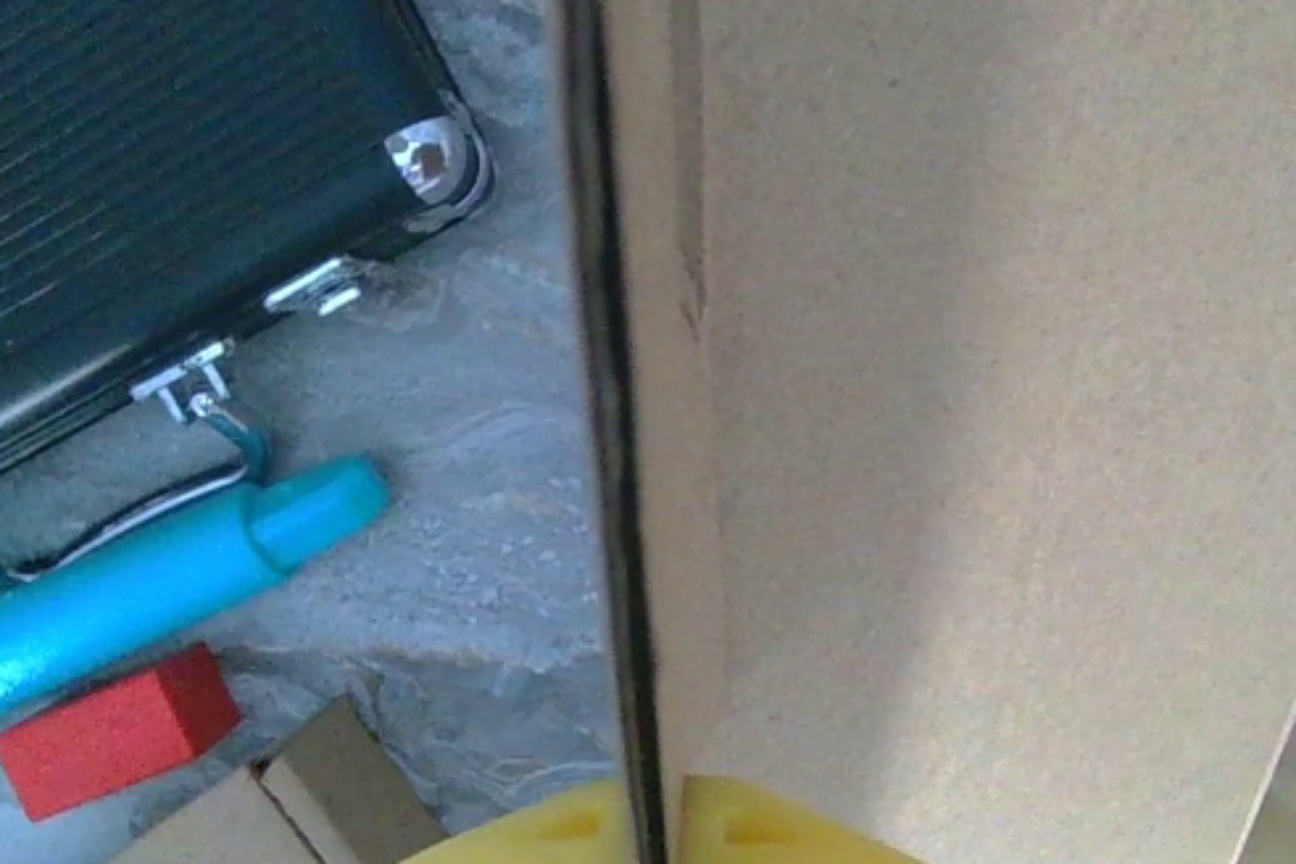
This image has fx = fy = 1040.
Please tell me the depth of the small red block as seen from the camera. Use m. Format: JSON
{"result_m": 0.302}

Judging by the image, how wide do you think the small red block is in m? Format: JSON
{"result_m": 0.031}

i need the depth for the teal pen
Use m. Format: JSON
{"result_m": 0.298}

